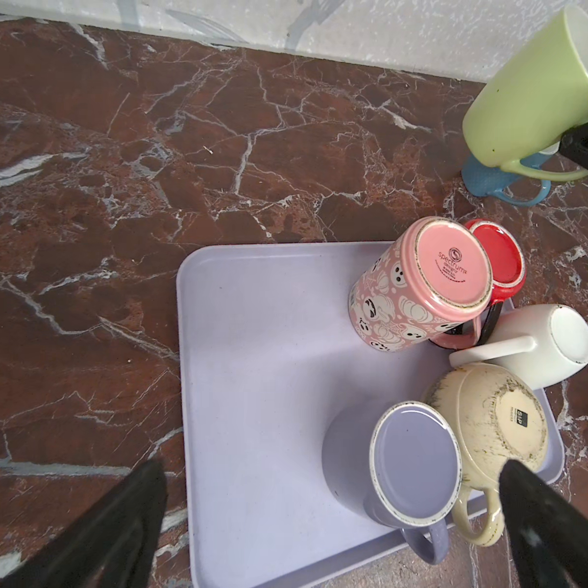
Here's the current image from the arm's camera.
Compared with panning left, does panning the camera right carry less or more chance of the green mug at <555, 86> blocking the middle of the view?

more

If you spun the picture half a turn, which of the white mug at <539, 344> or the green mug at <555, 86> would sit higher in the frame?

the white mug

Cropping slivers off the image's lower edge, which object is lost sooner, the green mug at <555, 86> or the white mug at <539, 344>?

the white mug

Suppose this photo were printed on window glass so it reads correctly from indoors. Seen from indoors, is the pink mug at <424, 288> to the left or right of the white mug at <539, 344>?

left

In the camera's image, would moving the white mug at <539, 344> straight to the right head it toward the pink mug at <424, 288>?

no

